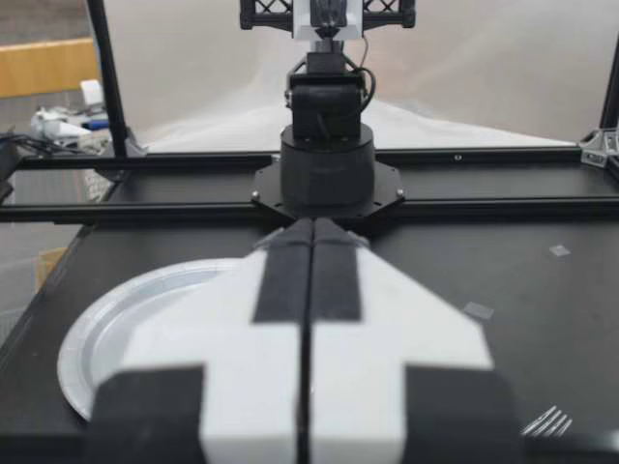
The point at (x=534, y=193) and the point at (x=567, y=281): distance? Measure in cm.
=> 21.1 centimeters
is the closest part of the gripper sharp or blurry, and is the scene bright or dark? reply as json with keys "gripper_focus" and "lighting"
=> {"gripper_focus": "blurry", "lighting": "bright"}
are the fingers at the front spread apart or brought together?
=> the fingers are brought together, nearly touching.
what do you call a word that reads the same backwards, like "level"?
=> it's called a palindrome.
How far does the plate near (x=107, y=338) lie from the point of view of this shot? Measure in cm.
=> 58.8 centimeters
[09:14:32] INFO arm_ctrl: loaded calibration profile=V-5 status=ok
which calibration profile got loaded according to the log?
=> V-5
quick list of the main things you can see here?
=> white plate, black table, black robot arm, gripper, black frame, pale sheeting
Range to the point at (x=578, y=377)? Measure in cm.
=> 53.0 centimeters
